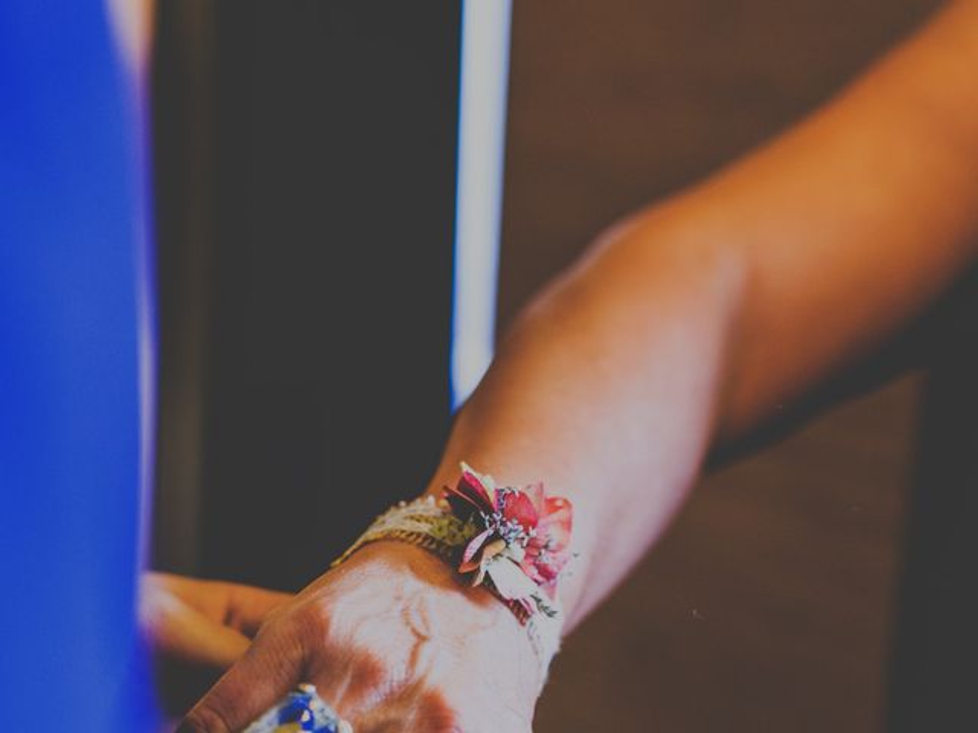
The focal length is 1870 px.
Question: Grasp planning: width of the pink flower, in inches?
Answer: My estimate is 1.6 inches.

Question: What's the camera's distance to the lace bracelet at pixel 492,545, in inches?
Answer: The lace bracelet at pixel 492,545 sits about 20.8 inches away.

